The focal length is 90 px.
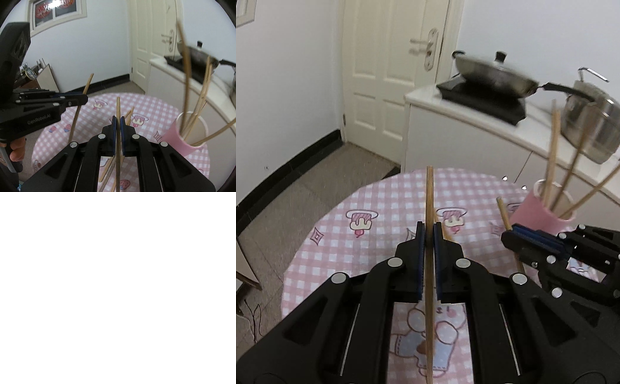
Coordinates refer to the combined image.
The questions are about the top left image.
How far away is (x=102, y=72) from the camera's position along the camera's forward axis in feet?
5.120

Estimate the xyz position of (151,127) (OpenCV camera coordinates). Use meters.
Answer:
(0.099, 0.091, 0.241)

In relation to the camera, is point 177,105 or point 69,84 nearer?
point 177,105

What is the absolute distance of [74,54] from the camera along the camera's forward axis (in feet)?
3.877

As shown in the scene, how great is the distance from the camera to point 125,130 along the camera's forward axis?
9.1 cm

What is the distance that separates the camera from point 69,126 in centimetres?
25.7

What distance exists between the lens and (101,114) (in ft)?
0.971

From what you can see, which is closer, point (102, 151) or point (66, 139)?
point (102, 151)

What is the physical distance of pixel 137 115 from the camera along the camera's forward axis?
0.282 m

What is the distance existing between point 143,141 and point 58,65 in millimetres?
1543

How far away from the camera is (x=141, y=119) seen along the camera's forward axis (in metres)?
0.268

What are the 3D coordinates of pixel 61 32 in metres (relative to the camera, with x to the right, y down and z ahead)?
(-0.815, -0.921, 0.897)

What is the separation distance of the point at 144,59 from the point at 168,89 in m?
0.955

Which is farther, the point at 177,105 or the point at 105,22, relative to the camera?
the point at 105,22

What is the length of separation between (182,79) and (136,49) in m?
1.187

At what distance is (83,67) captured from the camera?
137.5cm

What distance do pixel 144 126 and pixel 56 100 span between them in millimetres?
234
